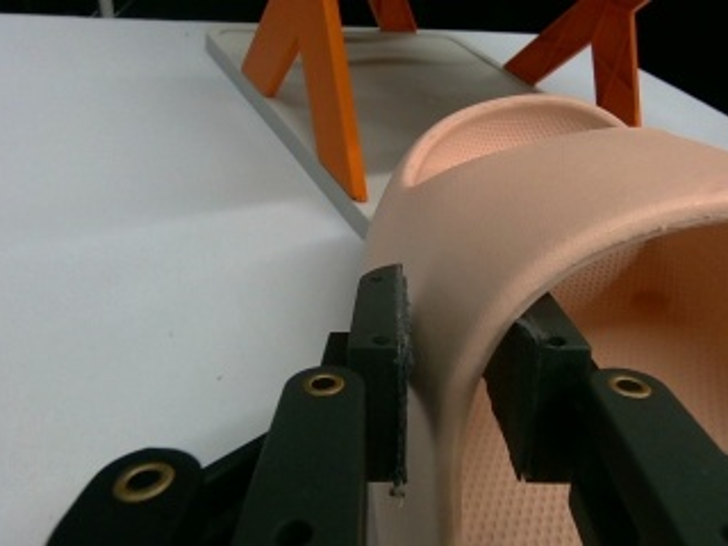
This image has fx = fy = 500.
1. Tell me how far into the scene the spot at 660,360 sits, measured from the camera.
Maybe 15.5 centimetres.
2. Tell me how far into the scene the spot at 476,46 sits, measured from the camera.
Maybe 50.3 centimetres.
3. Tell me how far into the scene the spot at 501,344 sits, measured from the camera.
Maybe 8.1 centimetres.
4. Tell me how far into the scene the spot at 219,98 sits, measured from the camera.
Maybe 30.9 centimetres.
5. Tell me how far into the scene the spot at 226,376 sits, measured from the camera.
Maybe 16.6 centimetres.
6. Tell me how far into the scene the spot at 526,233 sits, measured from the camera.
Maybe 8.1 centimetres.
